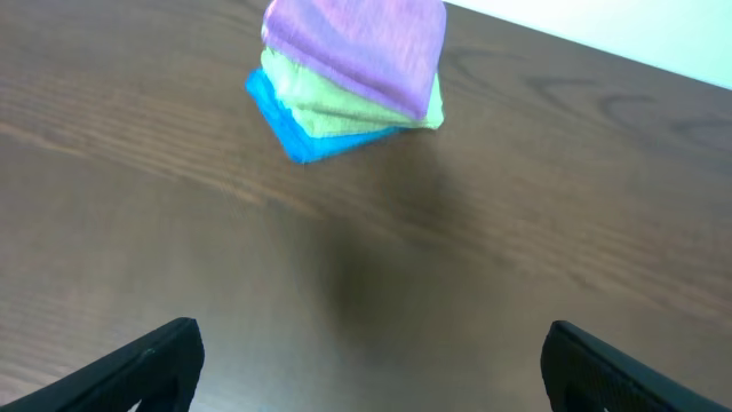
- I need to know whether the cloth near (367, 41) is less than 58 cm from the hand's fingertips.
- Yes
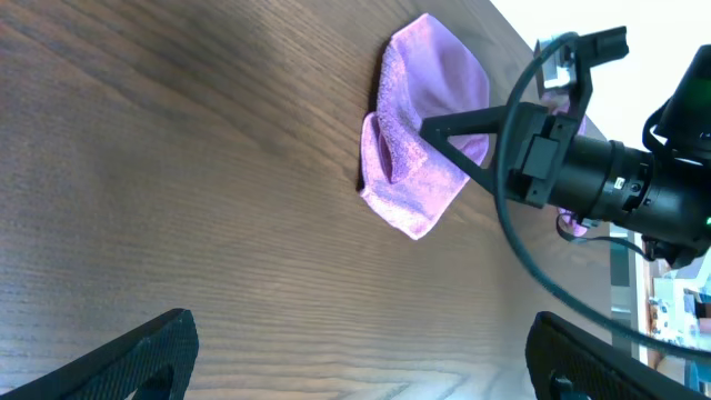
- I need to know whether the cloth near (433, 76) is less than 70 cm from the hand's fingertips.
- Yes
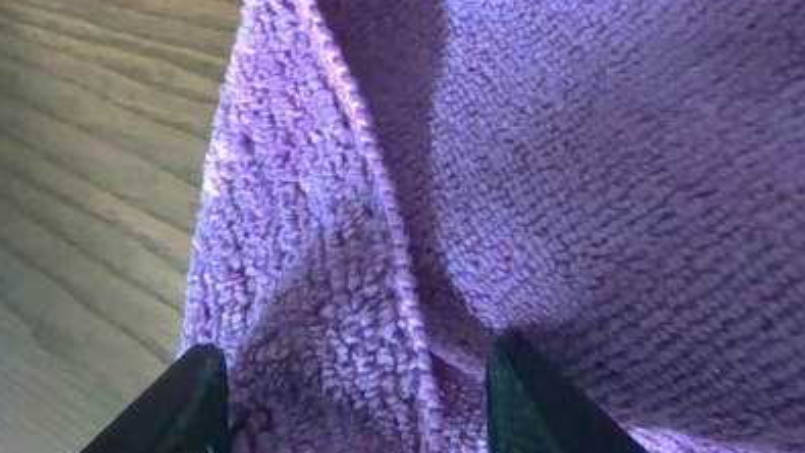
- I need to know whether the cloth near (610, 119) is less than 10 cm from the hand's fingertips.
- Yes
